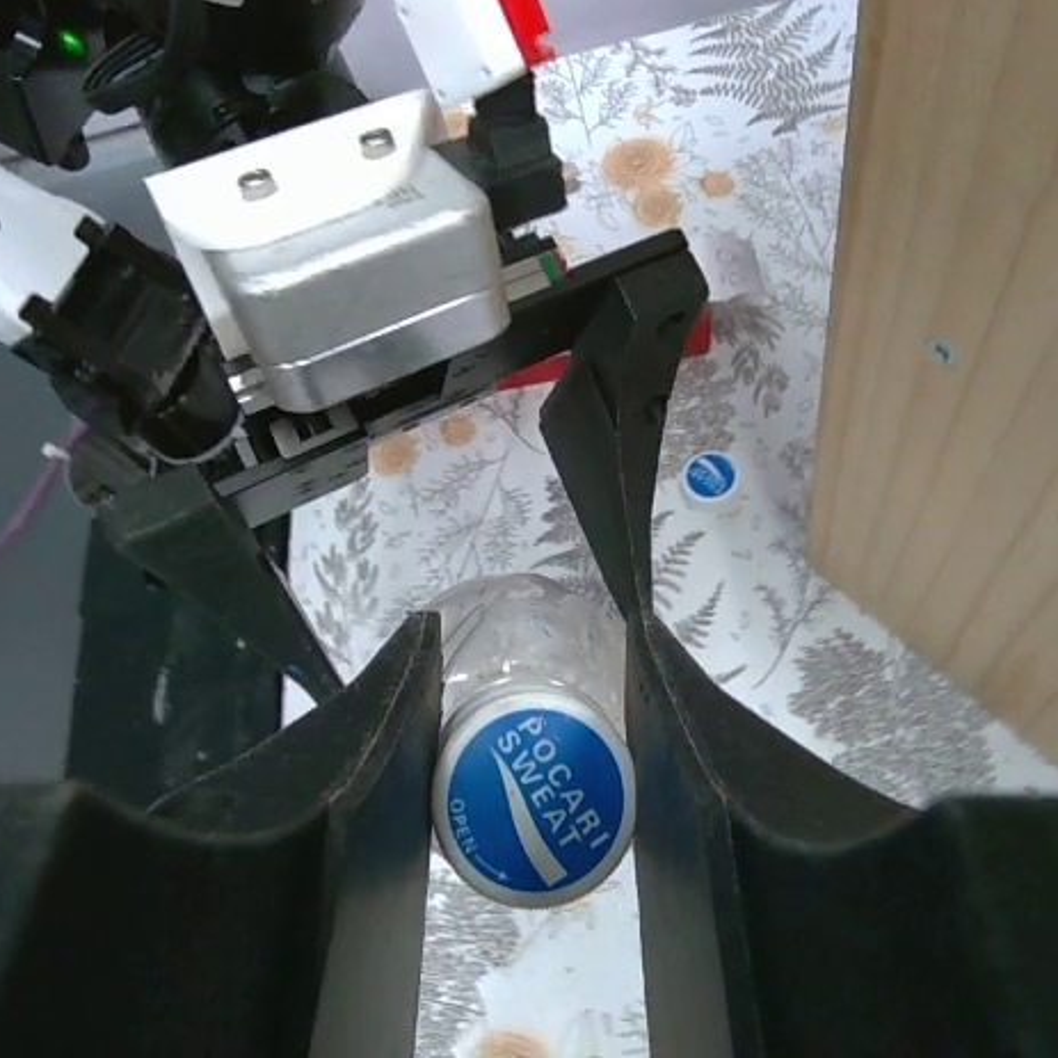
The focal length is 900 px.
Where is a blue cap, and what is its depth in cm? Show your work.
Pixel: (533, 798)
Edge pixels: (534, 682), (534, 906)
Span in pixels = 906 - 682 = 224 px
True span ≈ 3.0 cm
Distance = focal length × true span / span in pixels = 900 × 3.0 / 224 = 12.1 cm
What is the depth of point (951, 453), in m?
0.266
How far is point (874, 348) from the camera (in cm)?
25.8
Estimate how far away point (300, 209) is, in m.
0.131
